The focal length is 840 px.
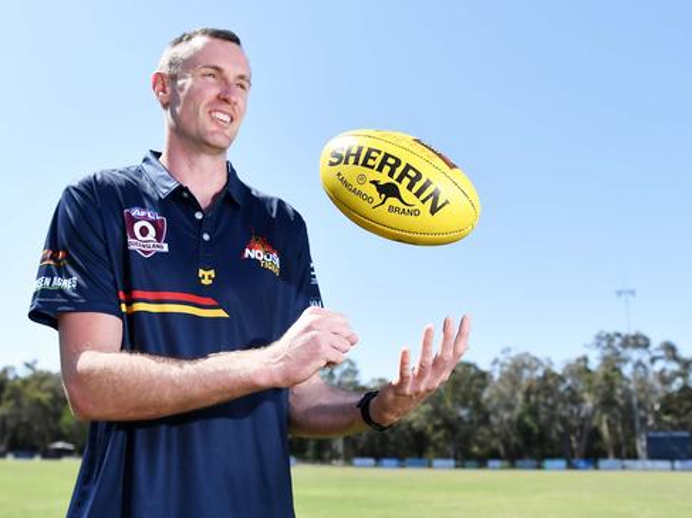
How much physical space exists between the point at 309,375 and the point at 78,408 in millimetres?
731

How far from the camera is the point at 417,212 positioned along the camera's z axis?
167 inches

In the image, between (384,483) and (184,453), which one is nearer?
(184,453)

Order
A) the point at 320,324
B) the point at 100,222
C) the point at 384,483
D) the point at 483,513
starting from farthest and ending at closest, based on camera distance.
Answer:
the point at 384,483, the point at 483,513, the point at 100,222, the point at 320,324

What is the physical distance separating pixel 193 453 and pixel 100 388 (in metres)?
0.40

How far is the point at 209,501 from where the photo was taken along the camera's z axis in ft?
8.73

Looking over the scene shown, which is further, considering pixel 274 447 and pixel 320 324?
pixel 274 447

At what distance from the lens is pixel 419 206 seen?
4257mm

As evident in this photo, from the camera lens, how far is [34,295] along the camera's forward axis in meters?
2.71

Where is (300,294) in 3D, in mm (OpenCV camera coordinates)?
(-181, 141, 3333)

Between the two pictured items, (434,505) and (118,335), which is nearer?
(118,335)

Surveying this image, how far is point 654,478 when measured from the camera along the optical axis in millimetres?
42947

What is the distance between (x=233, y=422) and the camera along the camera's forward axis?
278 centimetres

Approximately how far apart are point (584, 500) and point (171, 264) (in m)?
22.5

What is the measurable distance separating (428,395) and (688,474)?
5679cm

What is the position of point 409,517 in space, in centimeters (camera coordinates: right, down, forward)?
(130, 527, 1707)

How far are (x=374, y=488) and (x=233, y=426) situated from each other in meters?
27.9

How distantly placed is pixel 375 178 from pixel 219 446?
201cm

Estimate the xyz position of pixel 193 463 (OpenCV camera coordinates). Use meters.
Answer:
(-0.49, 0.65, 2.68)

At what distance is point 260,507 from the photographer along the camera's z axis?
9.10 ft

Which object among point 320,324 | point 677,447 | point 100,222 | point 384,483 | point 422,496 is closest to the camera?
point 320,324

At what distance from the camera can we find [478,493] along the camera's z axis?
26.6 meters

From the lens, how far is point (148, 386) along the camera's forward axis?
244 cm
